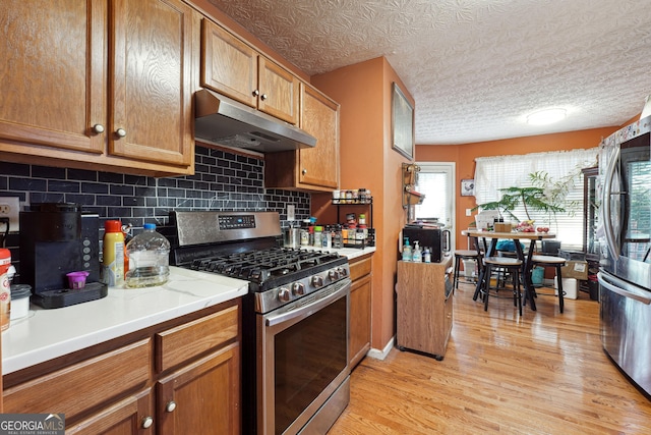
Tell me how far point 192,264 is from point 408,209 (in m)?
2.22

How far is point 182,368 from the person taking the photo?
3.18 feet

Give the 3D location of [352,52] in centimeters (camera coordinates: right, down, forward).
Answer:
(21, -130, 232)

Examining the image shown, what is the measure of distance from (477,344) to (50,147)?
3077 mm

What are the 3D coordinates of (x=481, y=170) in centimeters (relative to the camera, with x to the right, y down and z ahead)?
(275, -83, 521)

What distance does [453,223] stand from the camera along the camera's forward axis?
17.7ft

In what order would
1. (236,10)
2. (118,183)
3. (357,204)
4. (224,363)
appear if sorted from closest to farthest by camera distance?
1. (224,363)
2. (118,183)
3. (236,10)
4. (357,204)

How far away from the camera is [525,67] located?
8.55ft

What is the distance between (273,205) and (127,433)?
1.65 meters

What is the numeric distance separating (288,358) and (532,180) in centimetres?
512

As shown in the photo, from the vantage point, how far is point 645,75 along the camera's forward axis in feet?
8.94

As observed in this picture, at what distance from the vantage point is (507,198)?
483 centimetres

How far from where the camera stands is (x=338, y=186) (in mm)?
2549

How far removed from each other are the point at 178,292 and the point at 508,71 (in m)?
3.15

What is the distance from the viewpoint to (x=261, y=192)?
7.26ft

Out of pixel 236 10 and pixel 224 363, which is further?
pixel 236 10

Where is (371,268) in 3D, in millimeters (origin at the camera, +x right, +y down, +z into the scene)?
(371, 407, 2365)

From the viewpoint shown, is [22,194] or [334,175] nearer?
[22,194]

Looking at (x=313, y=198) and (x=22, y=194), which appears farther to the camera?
(x=313, y=198)

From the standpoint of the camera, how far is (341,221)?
2627 millimetres

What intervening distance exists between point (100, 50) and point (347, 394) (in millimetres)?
2047

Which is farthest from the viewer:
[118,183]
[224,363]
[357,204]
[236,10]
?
[357,204]

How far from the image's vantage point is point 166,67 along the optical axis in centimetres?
125
